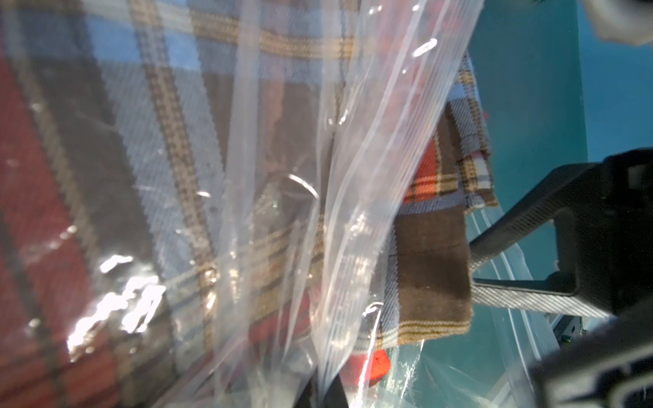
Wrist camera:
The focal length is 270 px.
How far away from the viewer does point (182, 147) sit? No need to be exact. 0.08 m.
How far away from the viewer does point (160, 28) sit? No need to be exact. 0.07 m.
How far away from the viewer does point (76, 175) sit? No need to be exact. 0.06 m.
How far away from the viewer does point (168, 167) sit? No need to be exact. 0.08 m.
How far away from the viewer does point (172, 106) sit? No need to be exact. 0.08 m.
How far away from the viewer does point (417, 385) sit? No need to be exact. 0.19 m.
